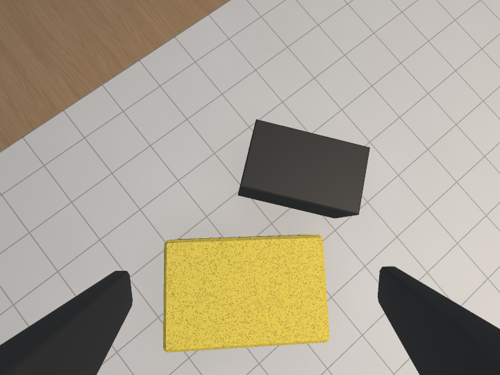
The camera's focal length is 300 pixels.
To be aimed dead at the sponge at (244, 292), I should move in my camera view down.
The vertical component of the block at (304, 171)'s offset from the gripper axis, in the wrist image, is 36 millimetres up.
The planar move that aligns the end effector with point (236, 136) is 13 millimetres to the left and 55 millimetres up.
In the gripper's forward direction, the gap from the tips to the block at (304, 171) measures 76 millimetres.
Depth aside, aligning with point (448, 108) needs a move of 170 millimetres to the right and 78 millimetres up.
